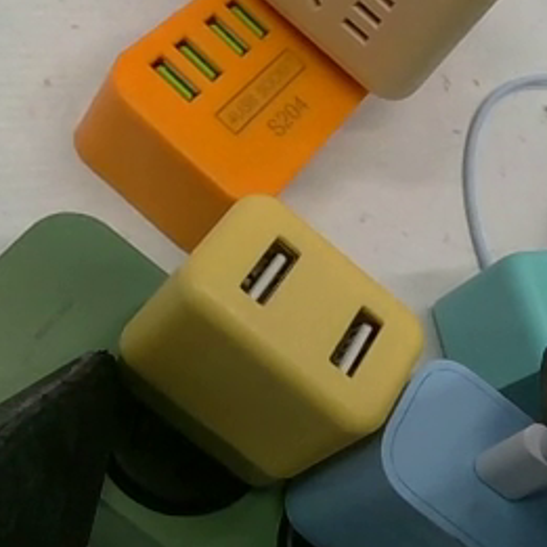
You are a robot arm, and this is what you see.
- Does the orange USB hub measure under 4.4 inches across?
- yes
- If someone dragged the light blue plug seen at 399,512 to the teal USB plug seen at 524,304, would that drag bring the object closer to the camera or farther from it?
- farther
- To place the green power strip at the orange USB hub, which direction across the image would it travel, left or right?
- right
- To be placed on the green power strip, does the orange USB hub have to go down or up in the frame?
- down
